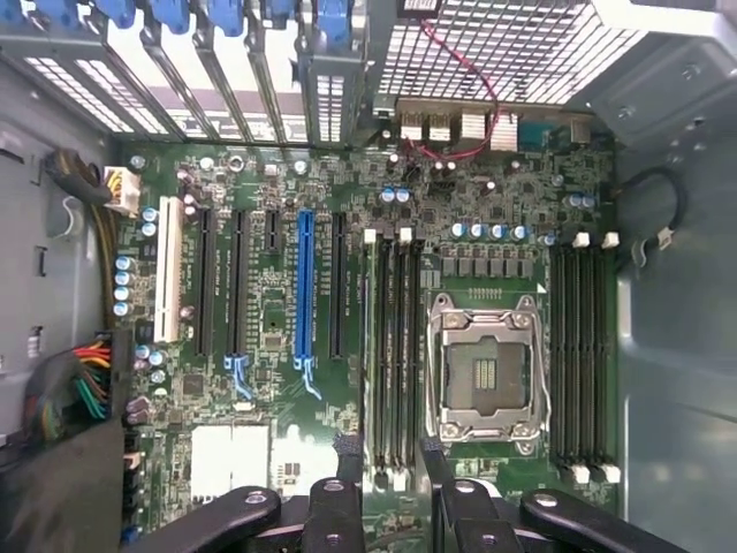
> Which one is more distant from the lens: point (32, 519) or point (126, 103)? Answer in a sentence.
Point (126, 103) is farther.
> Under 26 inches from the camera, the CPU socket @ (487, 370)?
Yes
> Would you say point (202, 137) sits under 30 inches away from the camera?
Yes
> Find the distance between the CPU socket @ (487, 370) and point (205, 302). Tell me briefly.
7.2 inches or so.
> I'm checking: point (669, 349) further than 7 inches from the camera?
Yes
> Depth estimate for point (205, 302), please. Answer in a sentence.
Point (205, 302) sits about 10.9 inches away.
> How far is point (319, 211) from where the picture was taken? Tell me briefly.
Close to 11.4 inches.
